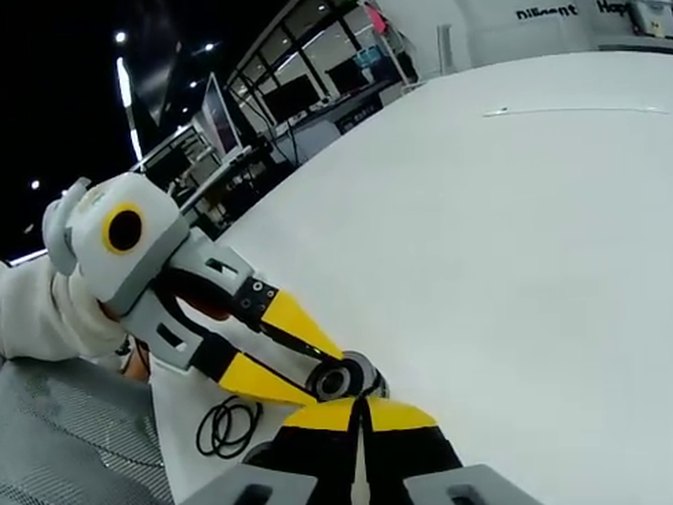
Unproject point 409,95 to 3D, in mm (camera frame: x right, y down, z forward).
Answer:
(229, -509, 825)

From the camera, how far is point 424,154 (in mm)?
360

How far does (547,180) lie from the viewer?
0.620ft

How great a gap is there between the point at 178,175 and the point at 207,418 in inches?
150.47

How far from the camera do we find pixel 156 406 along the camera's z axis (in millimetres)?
240

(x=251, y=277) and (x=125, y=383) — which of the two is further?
(x=125, y=383)

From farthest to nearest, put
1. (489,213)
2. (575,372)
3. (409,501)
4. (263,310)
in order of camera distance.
(489,213) → (263,310) → (575,372) → (409,501)

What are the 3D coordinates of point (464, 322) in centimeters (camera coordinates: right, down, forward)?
(6.9, 3.8, 14.4)

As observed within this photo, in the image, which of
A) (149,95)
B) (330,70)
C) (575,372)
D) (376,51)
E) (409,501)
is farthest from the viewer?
(330,70)

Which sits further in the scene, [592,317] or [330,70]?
[330,70]

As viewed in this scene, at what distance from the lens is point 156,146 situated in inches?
180.92

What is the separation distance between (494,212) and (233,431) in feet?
0.82

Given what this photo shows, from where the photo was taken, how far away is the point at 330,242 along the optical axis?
0.991 ft

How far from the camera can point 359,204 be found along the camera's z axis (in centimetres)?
33.9

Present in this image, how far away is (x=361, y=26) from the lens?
2731mm

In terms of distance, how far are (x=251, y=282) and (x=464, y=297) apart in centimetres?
12.4

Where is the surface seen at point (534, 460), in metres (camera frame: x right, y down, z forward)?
(0.075, 0.080, 0.071)

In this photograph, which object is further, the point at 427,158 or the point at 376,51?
the point at 376,51

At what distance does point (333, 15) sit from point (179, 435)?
161.65 inches

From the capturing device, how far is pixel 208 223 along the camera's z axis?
11.791ft

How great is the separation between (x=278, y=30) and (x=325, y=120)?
114.25 inches

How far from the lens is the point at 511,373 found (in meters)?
0.11

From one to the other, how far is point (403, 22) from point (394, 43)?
220 millimetres
